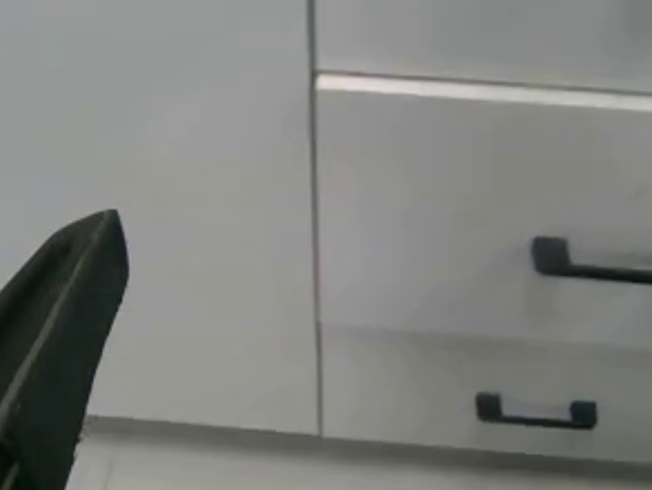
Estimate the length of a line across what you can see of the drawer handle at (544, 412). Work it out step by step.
Real span ≈ 10.5 cm
Endpoints: (476, 406), (598, 418)
Apparent span = √((598 - 476)² + (418 - 406)²) = 123 px
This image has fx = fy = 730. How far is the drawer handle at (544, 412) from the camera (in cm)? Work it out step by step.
Depth = focal length × real span / apparent span = 730 × 10.5 / 123 = 62.3 cm
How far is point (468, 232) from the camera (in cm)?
46.1
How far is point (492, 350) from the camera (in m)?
0.573
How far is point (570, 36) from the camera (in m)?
0.356
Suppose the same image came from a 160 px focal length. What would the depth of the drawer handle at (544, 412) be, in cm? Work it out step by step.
Depth = focal length × real span / apparent span = 160 × 10.5 / 123 = 13.7 cm
